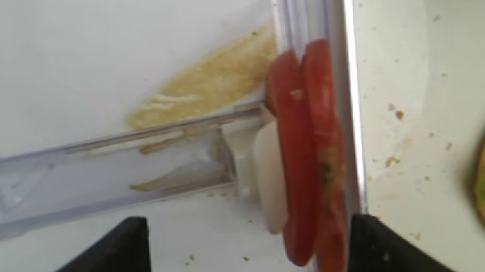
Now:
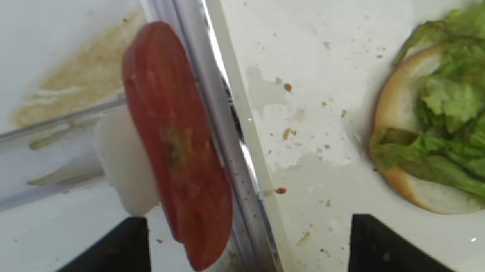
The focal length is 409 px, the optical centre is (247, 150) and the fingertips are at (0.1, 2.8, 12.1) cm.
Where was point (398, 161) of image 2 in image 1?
out of view
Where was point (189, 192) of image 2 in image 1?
[332, 214]
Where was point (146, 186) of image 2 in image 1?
[280, 203]
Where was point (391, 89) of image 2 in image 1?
out of view
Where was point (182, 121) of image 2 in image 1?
[338, 142]
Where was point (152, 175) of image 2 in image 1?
[287, 193]
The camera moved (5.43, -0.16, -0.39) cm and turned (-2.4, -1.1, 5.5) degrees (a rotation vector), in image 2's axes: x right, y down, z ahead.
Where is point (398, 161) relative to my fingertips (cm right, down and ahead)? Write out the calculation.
Same point in image 1: out of view, so can't triangulate
Estimated depth ≈ 18.9 cm
Right of the camera = (x - centre x) × depth / focal length = (398 - 247) × 18.9 / 409 = 7.0 cm
Down from the camera = (y - centre y) × depth / focal length = (161 - 150) × 18.9 / 409 = 0.5 cm
Offset = (right, down, depth) - fingertips = (7.0, 0.5, 18.9) - (0.1, 2.8, 12.1) = (6.9, -2.3, 6.8) cm
If I closed now, would that point be between the fingertips? no
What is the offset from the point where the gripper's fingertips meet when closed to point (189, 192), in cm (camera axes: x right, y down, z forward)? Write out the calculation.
Same point in image 1: (332, 214)
Lens distortion: small
Without the rotation = (332, 214) rotated by (2.4, 1.1, -5.5) degrees = (345, 188)
Disparity in x = 345 - 189 = 156 px
Pixels from centre = 345 - 247 = 98 px
Depth = (focal length × move right - pixels from centre × move ahead) / disparity = (409 × 5.43 - 98 × (-0.39)) / 156 = (2220.87 - (-38.22)) / 156 = 2259.09 / 156 = 14.5 cm
Right of the camera = (x - centre x) × depth / focal length = (189 - 247) × 14.5 / 409 = -2.1 cm
Down from the camera = (y - centre y) × depth / focal length = (192 - 150) × 14.5 / 409 = 1.5 cm
Offset = (right, down, depth) - fingertips = (-2.1, 1.5, 14.5) - (0.1, 2.8, 12.1) = (-2.2, -1.3, 2.4) cm
If I closed now, would that point be between the fingertips? no
